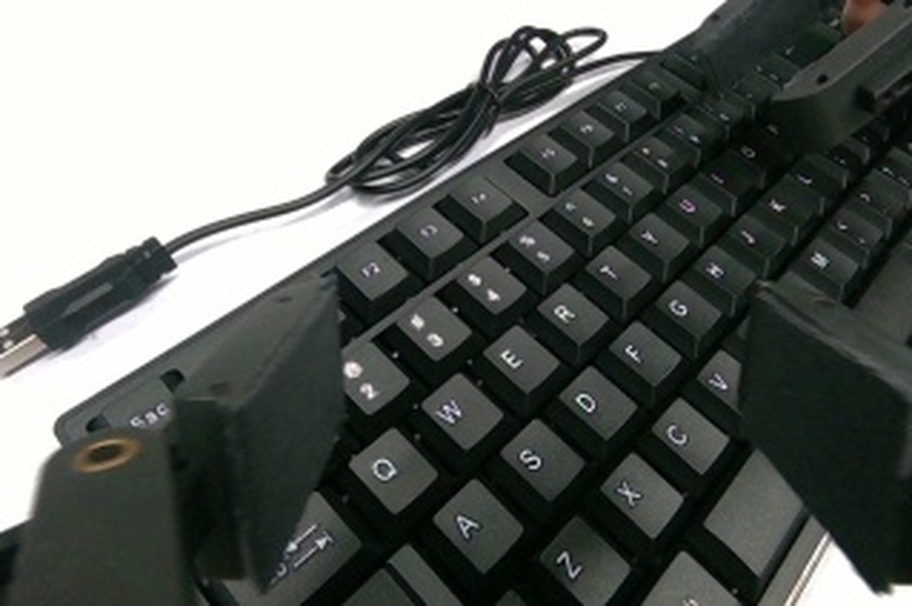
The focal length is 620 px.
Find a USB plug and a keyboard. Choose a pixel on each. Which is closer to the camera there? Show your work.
USB plug: pixel (70, 310), depth ≈ 14.8 cm
Keyboard: pixel (550, 487), depth ≈ 12.6 cm
Compare the depths: 12.6 < 14.8
Closer to the camera: keyboard
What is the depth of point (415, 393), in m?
0.136
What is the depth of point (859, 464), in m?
0.072
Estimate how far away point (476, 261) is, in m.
0.161
